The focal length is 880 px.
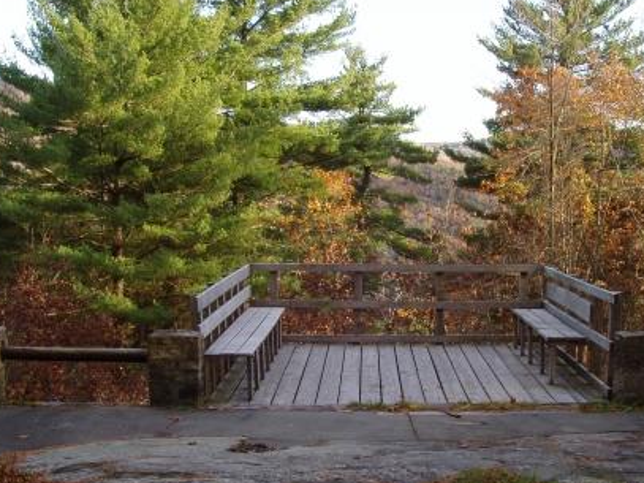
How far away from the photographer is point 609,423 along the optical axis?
6.84m

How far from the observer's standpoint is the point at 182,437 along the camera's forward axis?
6595mm

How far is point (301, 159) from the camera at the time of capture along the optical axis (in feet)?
85.8

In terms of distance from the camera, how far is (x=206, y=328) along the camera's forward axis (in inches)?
305

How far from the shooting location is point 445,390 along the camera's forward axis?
8315mm

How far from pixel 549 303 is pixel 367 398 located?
132 inches

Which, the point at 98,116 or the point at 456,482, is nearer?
the point at 456,482

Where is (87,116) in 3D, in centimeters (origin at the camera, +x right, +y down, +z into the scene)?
(-471, -252, 1820)

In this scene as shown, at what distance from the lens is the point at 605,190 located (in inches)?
918

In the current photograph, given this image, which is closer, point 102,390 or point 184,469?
point 184,469

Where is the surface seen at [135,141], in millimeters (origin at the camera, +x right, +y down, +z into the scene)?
(-3749, -2005, 18103)

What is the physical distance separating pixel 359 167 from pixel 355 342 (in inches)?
717

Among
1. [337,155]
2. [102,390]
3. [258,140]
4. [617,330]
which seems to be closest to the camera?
[617,330]

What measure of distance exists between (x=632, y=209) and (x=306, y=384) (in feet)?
59.1

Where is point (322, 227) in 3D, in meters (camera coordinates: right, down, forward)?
(0.01, -0.47, 29.44)

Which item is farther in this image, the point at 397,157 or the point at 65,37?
the point at 397,157

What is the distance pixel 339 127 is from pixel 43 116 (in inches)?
383

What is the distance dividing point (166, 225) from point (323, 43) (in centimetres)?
831

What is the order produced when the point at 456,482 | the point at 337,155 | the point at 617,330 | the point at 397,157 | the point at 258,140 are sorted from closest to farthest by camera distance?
the point at 456,482, the point at 617,330, the point at 258,140, the point at 337,155, the point at 397,157

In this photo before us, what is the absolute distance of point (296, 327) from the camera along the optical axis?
29235 mm

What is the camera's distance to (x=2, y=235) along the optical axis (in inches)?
834

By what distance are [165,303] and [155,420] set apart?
14.0 m

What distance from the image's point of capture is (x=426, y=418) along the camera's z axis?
713cm
